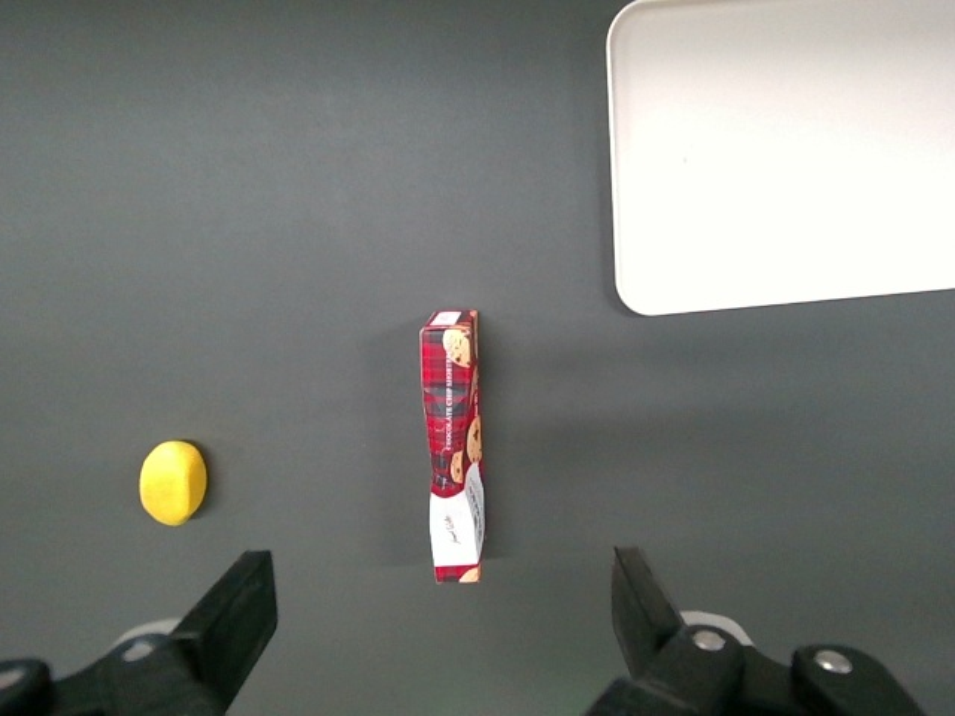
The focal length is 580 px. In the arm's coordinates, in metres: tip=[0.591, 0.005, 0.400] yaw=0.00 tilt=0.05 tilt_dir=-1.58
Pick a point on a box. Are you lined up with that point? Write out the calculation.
Box: pixel (455, 445)
Spot straight below the gripper: (464, 350)
Error right in the picture ≈ -0.008 m
Error up in the picture ≈ -0.080 m
Picture right, in the arm's axes = (cos(yaw), sin(yaw)) = (cos(0.00), sin(0.00)) = (1.000, 0.000)
Picture up, in the arm's axes = (-sin(yaw), cos(yaw)) = (0.000, 1.000)
Move = error right * picture right + error up * picture up = -0.008 * (1.000, 0.000) + (-0.080) * (0.000, 1.000) = (-0.008, -0.080) m
Target = tip + move = (0.591, 0.005) + (-0.008, -0.080) = (0.583, -0.075) m
Distance to move = sqrt((-0.008)^2 + (-0.080)^2) = 0.080 m
Lined up (within 0.02 m)? 0.080 >= 0.02, so no
